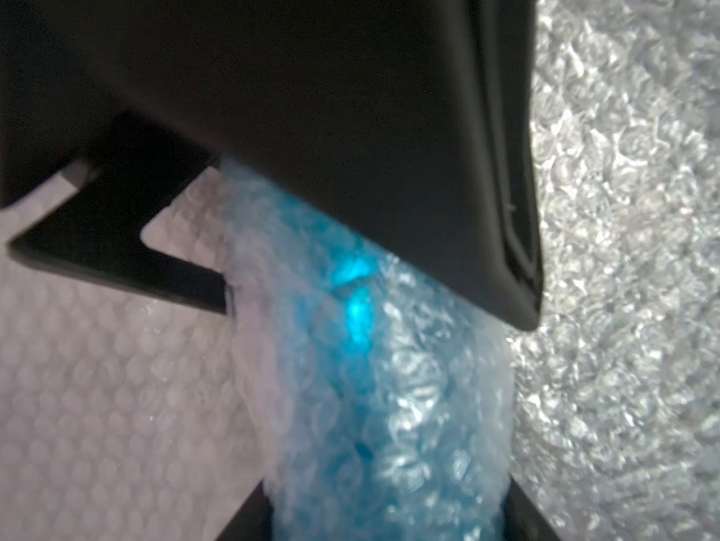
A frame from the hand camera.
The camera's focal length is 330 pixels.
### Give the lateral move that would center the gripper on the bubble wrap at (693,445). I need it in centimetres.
right by 9.6 centimetres

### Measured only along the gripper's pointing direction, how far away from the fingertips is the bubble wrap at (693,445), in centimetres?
0.7 centimetres

